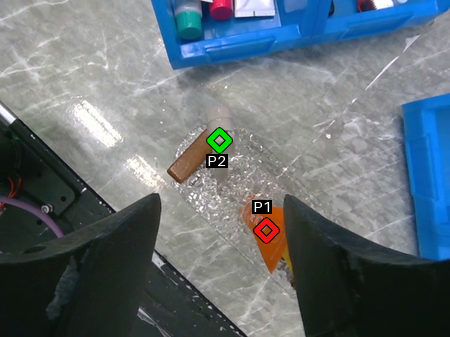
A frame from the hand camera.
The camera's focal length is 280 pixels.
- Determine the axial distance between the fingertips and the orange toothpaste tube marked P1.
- around 18 mm
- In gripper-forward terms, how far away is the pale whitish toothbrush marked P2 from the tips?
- around 27 mm
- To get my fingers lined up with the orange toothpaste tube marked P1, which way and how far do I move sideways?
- right by 34 mm
